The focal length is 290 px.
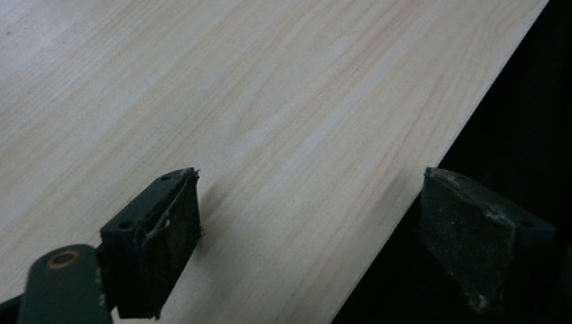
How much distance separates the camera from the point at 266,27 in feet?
0.42

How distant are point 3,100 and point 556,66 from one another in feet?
0.74

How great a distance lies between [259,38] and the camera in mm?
127

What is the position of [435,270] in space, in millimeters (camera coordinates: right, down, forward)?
(46, 33, 90)

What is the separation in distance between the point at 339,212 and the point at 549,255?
5.6 cm

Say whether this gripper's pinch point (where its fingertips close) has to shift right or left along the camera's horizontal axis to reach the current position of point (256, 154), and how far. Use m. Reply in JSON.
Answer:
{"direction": "left", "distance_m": 0.020}

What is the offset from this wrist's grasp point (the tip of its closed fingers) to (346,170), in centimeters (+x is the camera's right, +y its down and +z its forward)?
(1.2, -0.4, -0.7)

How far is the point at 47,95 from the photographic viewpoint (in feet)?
0.40

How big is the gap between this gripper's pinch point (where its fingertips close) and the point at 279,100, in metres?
0.03

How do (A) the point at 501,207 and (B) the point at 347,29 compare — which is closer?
(A) the point at 501,207

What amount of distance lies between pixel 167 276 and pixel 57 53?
12.0 centimetres

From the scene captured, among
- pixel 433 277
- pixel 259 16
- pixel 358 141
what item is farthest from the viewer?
pixel 259 16

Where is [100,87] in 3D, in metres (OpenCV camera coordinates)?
(-0.077, -0.031, 0.121)

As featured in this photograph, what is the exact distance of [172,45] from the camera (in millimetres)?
127

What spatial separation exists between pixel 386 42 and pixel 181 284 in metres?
0.12

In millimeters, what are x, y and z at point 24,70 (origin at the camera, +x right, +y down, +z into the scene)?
(-112, -39, 125)

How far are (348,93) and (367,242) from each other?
0.06 m

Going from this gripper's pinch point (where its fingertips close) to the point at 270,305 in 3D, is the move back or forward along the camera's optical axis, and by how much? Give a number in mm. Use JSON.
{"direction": "back", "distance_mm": 21}

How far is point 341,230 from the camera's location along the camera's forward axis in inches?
3.91

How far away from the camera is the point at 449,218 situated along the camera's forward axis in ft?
0.24

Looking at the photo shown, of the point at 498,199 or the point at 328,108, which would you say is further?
the point at 328,108

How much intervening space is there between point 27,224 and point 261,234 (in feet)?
0.27

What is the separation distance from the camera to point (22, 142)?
11.4cm

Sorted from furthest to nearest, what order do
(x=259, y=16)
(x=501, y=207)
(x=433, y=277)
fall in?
(x=259, y=16), (x=433, y=277), (x=501, y=207)

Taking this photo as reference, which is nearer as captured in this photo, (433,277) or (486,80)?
(433,277)

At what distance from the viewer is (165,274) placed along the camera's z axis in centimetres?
6.7

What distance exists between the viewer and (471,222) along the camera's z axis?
0.221 ft
